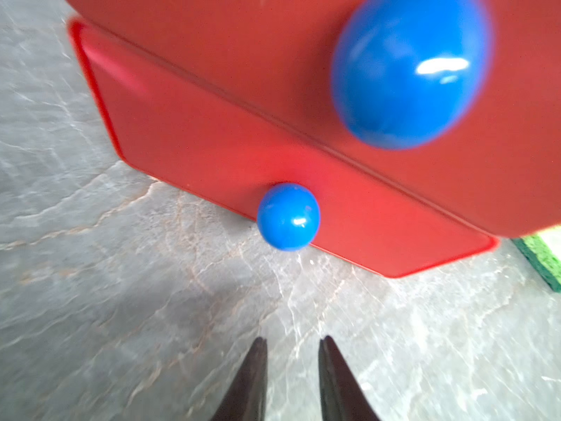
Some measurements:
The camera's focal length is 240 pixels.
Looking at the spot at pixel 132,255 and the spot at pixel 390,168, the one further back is the spot at pixel 132,255.
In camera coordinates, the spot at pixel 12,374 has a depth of 3.7 in.
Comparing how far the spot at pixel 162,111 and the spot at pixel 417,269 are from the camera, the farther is the spot at pixel 417,269.
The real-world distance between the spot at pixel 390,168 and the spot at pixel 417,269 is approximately 3.4 in.
